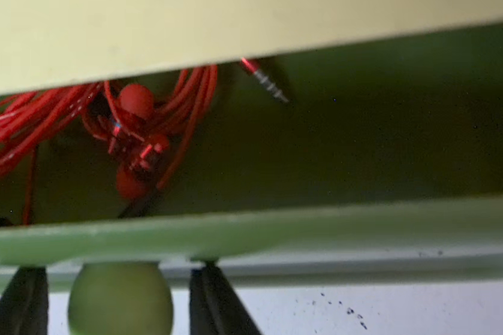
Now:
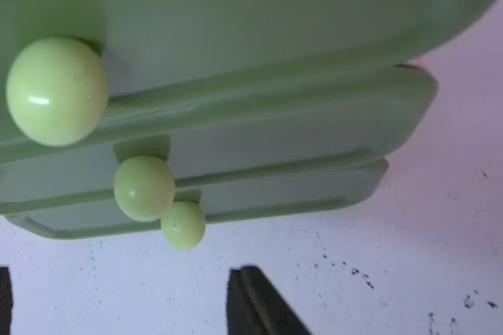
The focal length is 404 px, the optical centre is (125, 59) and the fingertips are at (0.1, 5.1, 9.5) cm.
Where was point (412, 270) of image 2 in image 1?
[404, 314]
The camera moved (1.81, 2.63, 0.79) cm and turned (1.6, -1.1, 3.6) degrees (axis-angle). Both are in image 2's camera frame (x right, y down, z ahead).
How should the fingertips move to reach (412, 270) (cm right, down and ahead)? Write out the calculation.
In image 1: (404, 314)
Lens distortion: small, but non-square pixels can throw off triangulation
Depth by eye ≈ 20.8 cm
Right of the camera ≈ 14.9 cm
Down from the camera ≈ 10.2 cm
Offset = (right, down, depth) − fingertips = (14.9, 10.2, 20.8) − (0.1, 5.1, 9.5) = (14.8, 5.1, 11.3) cm
Between the fingers? no
